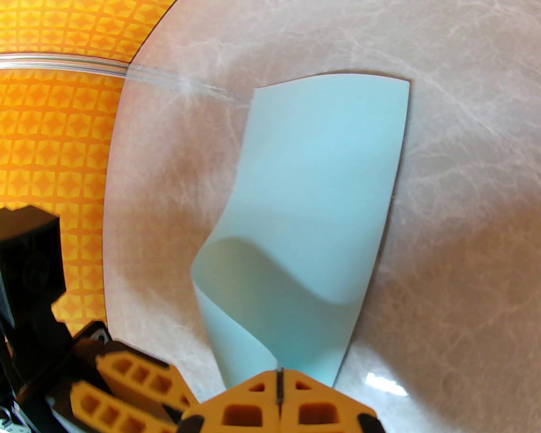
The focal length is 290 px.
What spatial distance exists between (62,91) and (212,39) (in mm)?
578

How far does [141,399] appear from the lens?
101 millimetres

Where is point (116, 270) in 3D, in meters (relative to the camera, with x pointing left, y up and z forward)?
(0.267, -0.067, 0.424)

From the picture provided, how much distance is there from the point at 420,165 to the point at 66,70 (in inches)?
31.43

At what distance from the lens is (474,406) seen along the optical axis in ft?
0.21

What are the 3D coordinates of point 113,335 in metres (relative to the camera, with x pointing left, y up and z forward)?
(0.344, -0.223, 0.504)

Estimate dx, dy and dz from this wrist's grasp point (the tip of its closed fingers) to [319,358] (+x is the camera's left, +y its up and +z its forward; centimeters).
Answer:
(-1.8, -0.7, 2.5)

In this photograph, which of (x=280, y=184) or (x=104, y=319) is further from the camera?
(x=104, y=319)

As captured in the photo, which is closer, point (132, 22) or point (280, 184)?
point (280, 184)

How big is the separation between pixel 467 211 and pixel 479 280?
0.88 inches

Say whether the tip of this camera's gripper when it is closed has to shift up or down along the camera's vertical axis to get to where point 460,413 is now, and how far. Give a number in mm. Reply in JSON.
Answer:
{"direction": "down", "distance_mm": 17}

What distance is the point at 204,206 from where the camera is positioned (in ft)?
0.63

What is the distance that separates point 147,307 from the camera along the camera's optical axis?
0.29 metres

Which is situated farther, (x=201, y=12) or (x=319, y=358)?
(x=201, y=12)

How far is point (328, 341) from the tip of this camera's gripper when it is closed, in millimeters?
31

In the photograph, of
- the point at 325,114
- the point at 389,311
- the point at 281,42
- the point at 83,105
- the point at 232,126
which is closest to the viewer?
the point at 389,311

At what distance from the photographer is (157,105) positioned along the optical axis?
0.29 m

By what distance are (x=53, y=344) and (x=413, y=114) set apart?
8.01 inches

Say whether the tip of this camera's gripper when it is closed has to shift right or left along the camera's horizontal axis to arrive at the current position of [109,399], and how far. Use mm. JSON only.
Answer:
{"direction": "left", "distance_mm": 73}

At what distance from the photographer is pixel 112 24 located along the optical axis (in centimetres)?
38.7

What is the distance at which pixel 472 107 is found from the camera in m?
0.07

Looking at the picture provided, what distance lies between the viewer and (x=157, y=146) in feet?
0.91

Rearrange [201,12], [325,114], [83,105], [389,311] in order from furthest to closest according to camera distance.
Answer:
[83,105] → [201,12] → [325,114] → [389,311]

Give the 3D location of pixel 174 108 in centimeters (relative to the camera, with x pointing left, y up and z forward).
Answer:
(9.9, 12.4, 25.1)

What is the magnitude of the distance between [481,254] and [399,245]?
31 millimetres

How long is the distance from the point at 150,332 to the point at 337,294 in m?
0.26

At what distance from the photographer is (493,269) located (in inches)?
2.63
